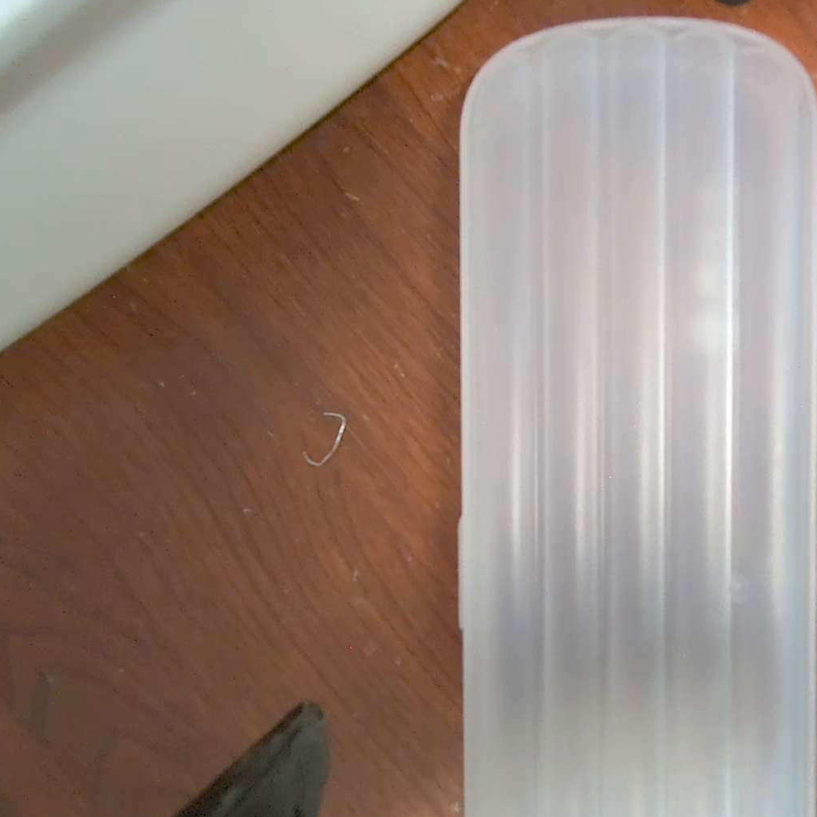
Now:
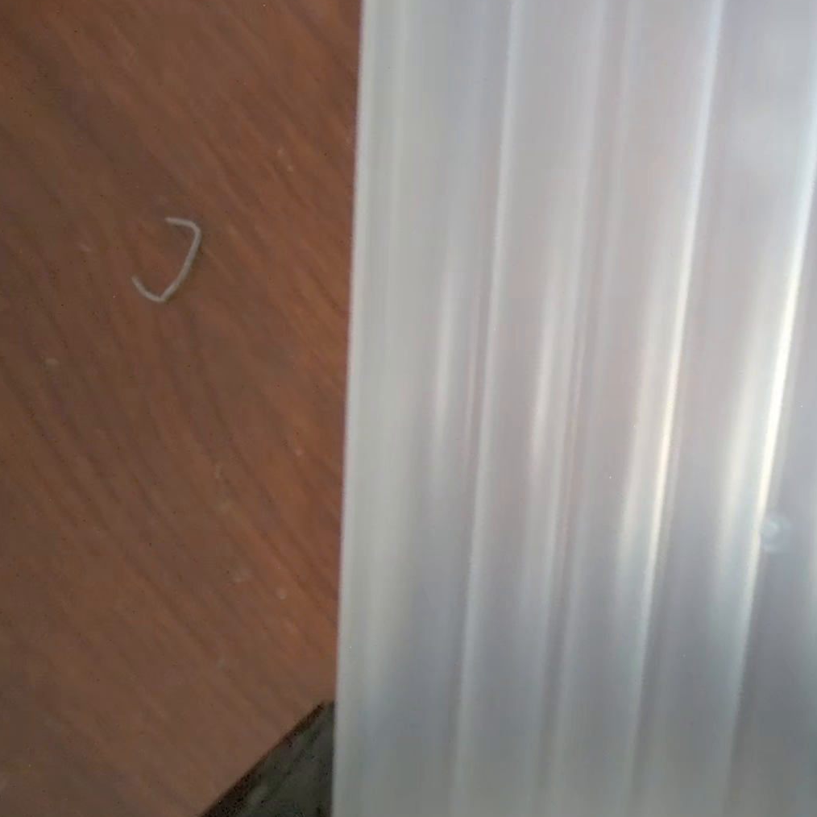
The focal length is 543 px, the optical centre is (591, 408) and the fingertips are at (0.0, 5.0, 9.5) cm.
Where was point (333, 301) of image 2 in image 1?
[431, 456]
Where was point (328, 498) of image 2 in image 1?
[429, 590]
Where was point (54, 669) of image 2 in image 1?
[237, 728]
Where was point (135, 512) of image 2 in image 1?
[298, 609]
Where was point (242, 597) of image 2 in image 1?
[370, 665]
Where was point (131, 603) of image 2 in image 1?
[293, 675]
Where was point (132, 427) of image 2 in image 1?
[298, 550]
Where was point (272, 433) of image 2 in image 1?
[391, 547]
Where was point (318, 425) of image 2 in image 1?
[422, 539]
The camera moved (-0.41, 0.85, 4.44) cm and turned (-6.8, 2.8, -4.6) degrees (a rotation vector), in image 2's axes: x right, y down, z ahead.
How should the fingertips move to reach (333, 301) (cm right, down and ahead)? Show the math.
Match in image 1: (431, 456)
Lens distortion: small, but non-square pixels can throw off triangulation
Depth by eye: about 9.1 cm
Right of the camera = (x - centre x) * depth / focal length = (333 - 591) * 9.1 / 543 = -4.3 cm
Down from the camera = (y - centre y) * depth / focal length = (301 - 408) * 9.1 / 543 = -1.8 cm
From the fingertips = (right, down, depth) - fingertips = (-4.3, -1.8, 9.1) - (0.0, 5.0, 9.5) = (-4.3, -6.8, -0.4) cm
If I closed now, would that point be between the fingertips? no
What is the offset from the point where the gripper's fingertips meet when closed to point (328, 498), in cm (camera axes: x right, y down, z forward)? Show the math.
Match in image 1: (429, 590)
Lens distortion: small
Corrected for the turn = (429, 590) rotated by (6.8, -2.8, 4.6) degrees = (394, 509)
Shift in x = 394 - 328 = 66 px
Pixels from centre = 394 - 591 = -197 px
Depth = (focal length * move right - pixels from centre * move ahead) / shift = (543 * (-0.41) - (-197) * 4.44) / 66 = (-222.63 - (-874.68)) / 66 = 652.05 / 66 = 9.9 cm
Right of the camera = (x - centre x) * depth / focal length = (328 - 591) * 9.9 / 543 = -4.8 cm
Down from the camera = (y - centre y) * depth / focal length = (498 - 408) * 9.9 / 543 = 1.6 cm
From the fingertips = (right, down, depth) - fingertips = (-4.8, 1.6, 9.9) - (0.0, 5.0, 9.5) = (-4.8, -3.4, 0.4) cm
If I closed now, would that point be between the fingertips? no
